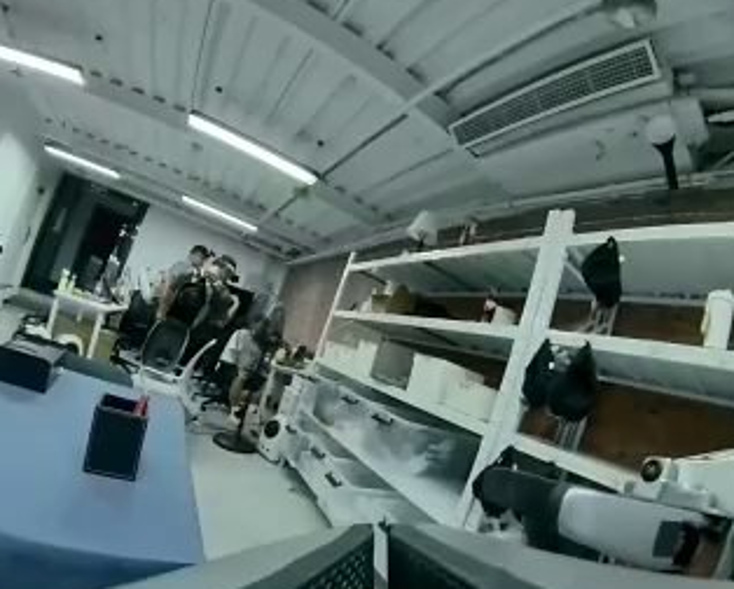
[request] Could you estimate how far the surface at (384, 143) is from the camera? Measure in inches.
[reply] That's 116.6 inches.
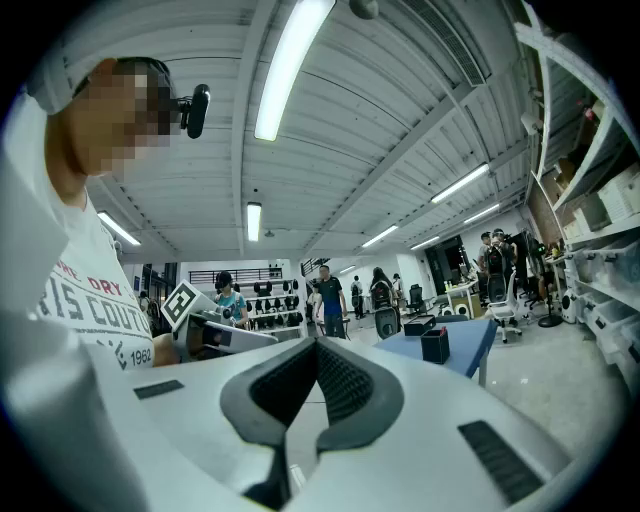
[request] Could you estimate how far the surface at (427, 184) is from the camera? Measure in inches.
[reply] That's 95.5 inches.
